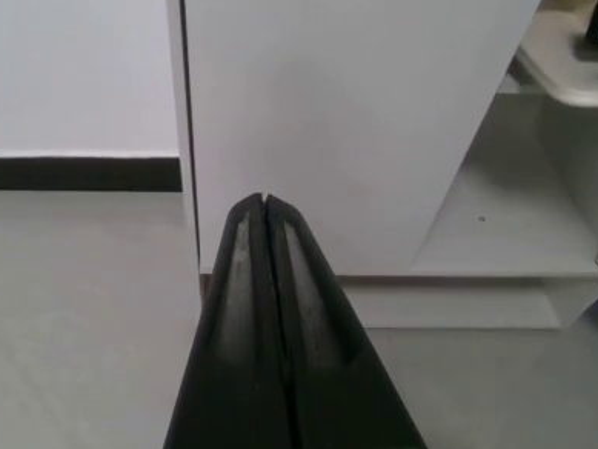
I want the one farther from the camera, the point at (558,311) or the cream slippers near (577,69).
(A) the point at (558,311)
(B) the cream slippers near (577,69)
(A)
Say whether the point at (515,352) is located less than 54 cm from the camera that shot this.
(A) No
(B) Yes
(A)
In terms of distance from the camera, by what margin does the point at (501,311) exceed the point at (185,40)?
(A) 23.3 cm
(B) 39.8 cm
(B)
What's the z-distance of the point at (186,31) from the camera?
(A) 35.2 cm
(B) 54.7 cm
(A)
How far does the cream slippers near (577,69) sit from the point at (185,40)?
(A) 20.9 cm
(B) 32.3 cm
(B)
